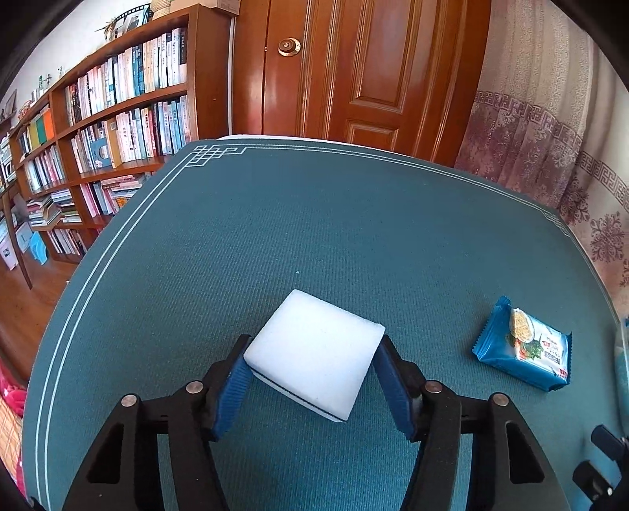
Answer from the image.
1. I'd like the distance from the camera to the green table mat at pixel (x=315, y=219).
~202 millimetres.
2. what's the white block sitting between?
the white block is between the two gripper fingers, above the table.
3. Okay, the wooden door at pixel (x=354, y=70) versus the spot at pixel (x=346, y=343): which one's closer to the camera?
The spot at pixel (x=346, y=343).
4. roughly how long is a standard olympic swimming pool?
50 metres
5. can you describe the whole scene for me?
a black gripper with blue pads is reaching over a dark teal table with a white block between its fingers and a shiny blue packet off to the right. behind the table there's a wooden bookshelf full of books, a brown wooden door and a patterned curtain.
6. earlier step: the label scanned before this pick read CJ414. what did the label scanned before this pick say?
it said CJ414
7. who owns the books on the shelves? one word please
unknown
8. The white sponge block at pixel (x=315, y=350) is it farther from camera than the spot at pixel (x=202, y=239)?
Nope.
